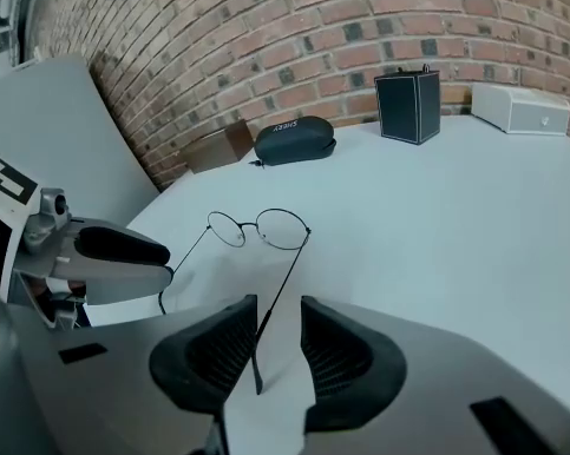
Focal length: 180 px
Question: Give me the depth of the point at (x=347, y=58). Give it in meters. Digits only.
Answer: 0.306

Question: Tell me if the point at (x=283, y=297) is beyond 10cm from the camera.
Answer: Yes.

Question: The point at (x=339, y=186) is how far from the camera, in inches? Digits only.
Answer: 9.4

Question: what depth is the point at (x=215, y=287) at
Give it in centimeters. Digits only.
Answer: 18.0

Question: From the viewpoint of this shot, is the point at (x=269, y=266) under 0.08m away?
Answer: No.

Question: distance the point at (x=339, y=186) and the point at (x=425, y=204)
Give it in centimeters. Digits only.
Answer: 11.2

